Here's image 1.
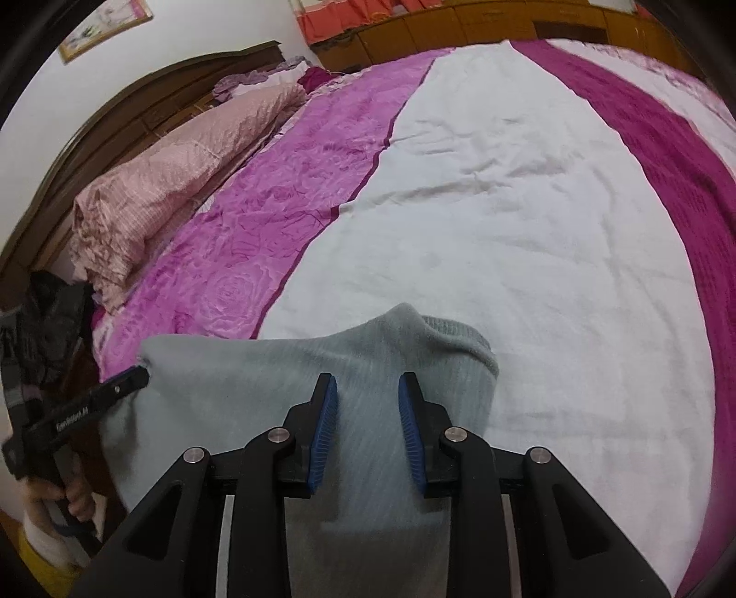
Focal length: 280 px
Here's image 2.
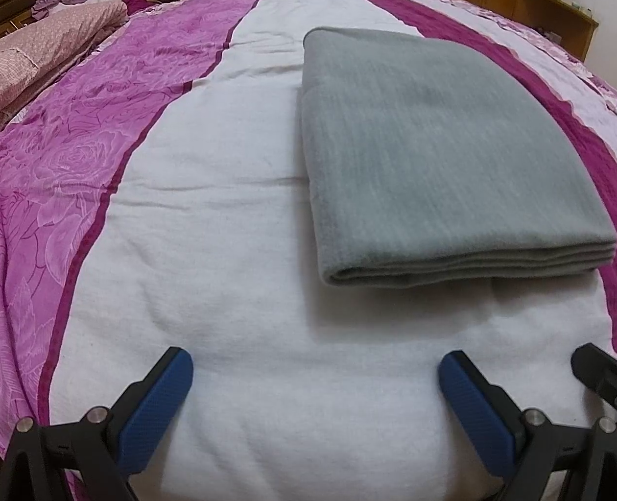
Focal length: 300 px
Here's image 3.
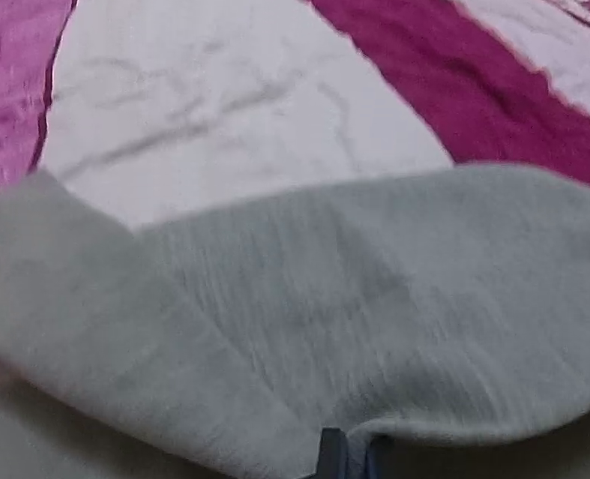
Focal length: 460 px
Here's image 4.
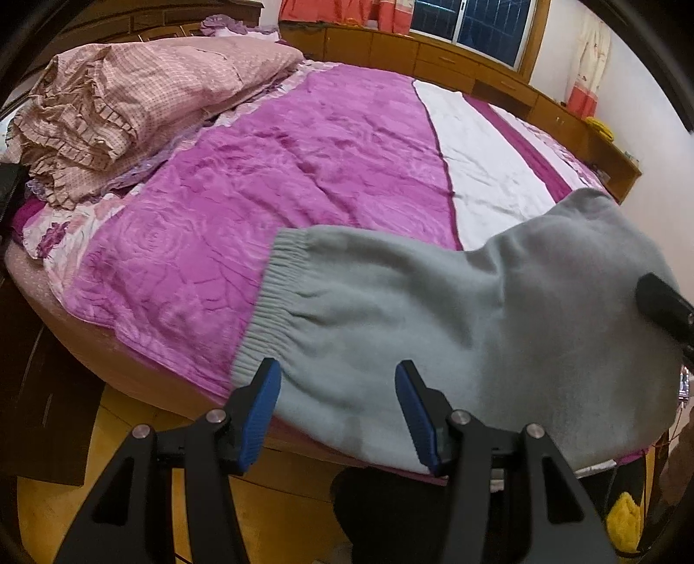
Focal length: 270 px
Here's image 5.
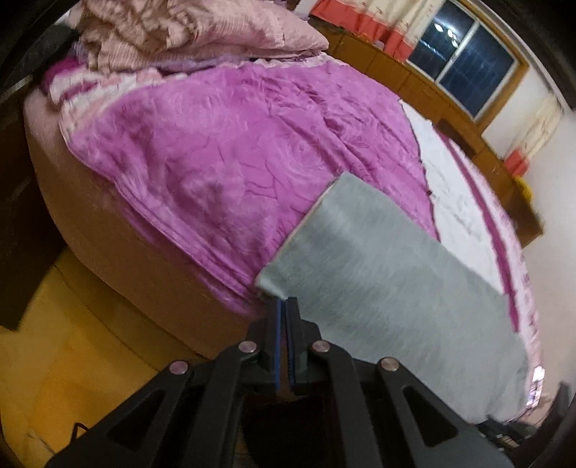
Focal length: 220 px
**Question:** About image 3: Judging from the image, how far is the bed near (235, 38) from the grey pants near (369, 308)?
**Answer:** 35.9 centimeters.

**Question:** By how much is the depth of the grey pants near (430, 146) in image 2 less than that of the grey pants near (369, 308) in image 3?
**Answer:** 3.4 centimeters.

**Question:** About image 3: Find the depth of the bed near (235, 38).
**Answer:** 42.0 centimeters.

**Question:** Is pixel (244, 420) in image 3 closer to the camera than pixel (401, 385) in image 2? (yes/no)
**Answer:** No.

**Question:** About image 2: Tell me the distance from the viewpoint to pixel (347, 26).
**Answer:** 35.3 centimeters.

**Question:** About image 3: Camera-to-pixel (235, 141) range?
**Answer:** 30.1 centimeters.

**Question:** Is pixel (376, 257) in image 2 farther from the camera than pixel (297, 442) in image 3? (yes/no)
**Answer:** No.

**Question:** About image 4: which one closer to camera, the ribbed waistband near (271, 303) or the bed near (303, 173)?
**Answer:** The ribbed waistband.

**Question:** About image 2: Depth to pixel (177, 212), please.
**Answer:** 13.1 centimeters.

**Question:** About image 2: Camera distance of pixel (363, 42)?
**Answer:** 16.5 centimeters.

